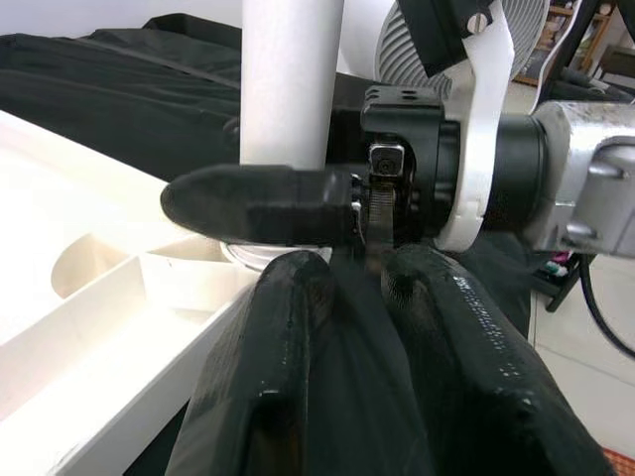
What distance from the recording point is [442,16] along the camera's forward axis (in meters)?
0.115

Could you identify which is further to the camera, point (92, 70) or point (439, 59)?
point (92, 70)

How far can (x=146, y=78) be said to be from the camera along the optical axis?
1.445 feet

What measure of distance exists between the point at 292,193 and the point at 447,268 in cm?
6.3

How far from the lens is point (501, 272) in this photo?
257mm

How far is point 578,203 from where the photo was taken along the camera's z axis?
132mm

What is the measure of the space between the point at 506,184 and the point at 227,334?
10.8cm

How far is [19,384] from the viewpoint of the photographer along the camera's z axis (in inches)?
5.53

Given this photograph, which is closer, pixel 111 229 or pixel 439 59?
pixel 439 59

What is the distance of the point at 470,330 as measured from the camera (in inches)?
2.42

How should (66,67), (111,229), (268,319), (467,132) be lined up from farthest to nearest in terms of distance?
(66,67) → (111,229) → (467,132) → (268,319)

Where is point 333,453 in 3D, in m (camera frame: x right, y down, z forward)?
(0.004, 0.083, 0.151)

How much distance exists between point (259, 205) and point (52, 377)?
0.106 meters

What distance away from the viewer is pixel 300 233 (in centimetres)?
13.1

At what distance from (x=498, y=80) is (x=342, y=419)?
5.34 inches

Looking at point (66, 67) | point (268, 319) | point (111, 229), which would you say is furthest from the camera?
point (66, 67)

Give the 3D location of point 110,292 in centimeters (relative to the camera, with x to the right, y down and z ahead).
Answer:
(-8.6, 2.4, 16.3)

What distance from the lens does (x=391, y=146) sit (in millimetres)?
133

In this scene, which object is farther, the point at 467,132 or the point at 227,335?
the point at 467,132

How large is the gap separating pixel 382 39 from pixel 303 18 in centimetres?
39.8

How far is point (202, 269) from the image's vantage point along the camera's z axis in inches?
6.61

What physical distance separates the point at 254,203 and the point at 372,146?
0.044 metres

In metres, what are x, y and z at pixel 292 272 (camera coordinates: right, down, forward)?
(-0.006, 0.008, 0.083)
